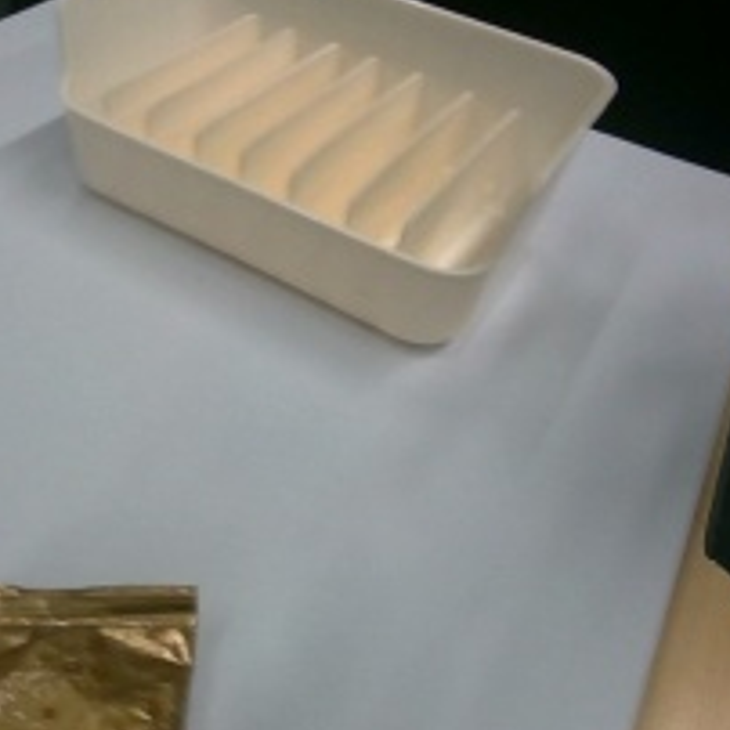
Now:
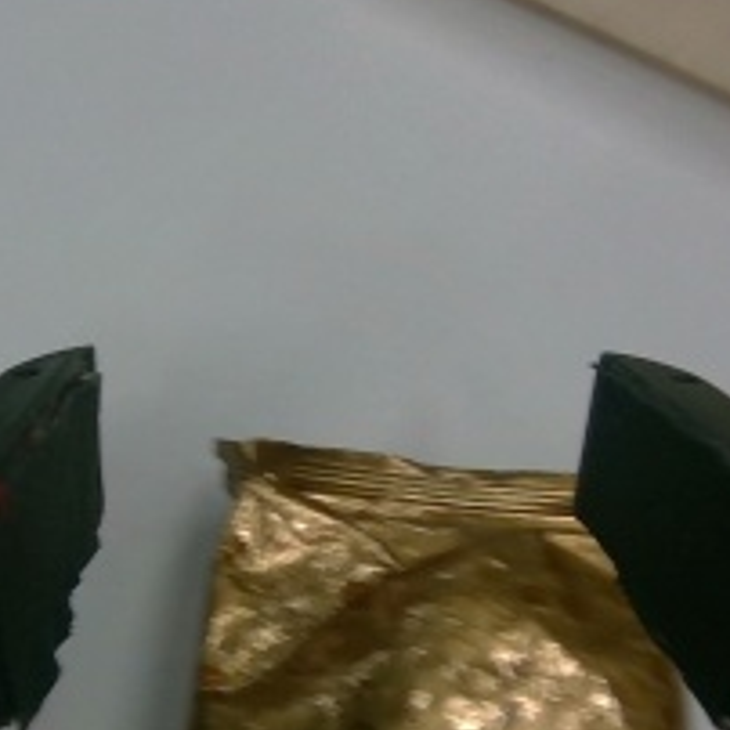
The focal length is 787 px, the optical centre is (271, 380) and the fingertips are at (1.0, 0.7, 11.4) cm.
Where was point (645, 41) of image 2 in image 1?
[265, 267]
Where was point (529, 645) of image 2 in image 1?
[62, 701]
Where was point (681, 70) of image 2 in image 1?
[291, 285]
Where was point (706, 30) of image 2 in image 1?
[293, 261]
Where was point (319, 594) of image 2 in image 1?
out of view
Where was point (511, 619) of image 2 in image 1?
[50, 684]
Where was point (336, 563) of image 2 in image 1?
out of view
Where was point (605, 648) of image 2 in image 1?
[116, 698]
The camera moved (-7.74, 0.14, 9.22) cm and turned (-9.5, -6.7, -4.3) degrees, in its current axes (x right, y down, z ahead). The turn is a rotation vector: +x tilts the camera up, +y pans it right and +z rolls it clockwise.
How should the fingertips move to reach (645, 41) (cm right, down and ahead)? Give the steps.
Same point in image 1: (265, 267)
Lens distortion: small
Without the rotation = (265, 267) rotated by (9.5, 6.7, 4.3) degrees = (373, 131)
Parallax in x = 373 − 645 = -272 px
Pixels from centre = 373 − 271 = 102 px
Depth = (focal length × move right − pixels from centre × move ahead) / parallax = (787 × (-7.74) − 102 × 9.22) / (-272) = (-6091.38 − 940.44) / (-272) = -7031.82 / (-272) = 25.9 cm
Right of the camera ≈ 12.4 cm
Down from the camera ≈ -11.2 cm
From the fingertips = (right, down, depth) − fingertips = (12.4, -11.2, 25.9) − (1.0, 0.7, 11.4) = (11.4, -11.9, 14.5) cm
If I closed now, would that point be between the fingertips? no
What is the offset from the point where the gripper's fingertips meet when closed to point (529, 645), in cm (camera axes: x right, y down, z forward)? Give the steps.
Same point in image 1: (62, 701)
Lens distortion: small
Without the rotation = (62, 701) rotated by (9.5, 6.7, 4.3) degrees = (149, 540)
Parallax in x = 149 − 529 = -380 px
Pixels from centre = 149 − 271 = -122 px
Depth = (focal length × move right − pixels from centre × move ahead) / parallax = (787 × (-7.74) − (-122) × 9.22) / (-380) = (-6091.38 − (-1124.84)) / (-380) = -4966.54 / (-380) = 13.1 cm
Right of the camera = (x − centre x) × depth / focal length = (529 − 271) × 13.1 / 787 = 4.3 cm
Down from the camera = (y − centre y) × depth / focal length = (645 − 380) × 13.1 / 787 = 4.4 cm
From the fingertips = (right, down, depth) − fingertips = (4.3, 4.4, 13.1) − (1.0, 0.7, 11.4) = (3.3, 3.7, 1.7) cm
If I closed now, would that point be between the fingertips? no
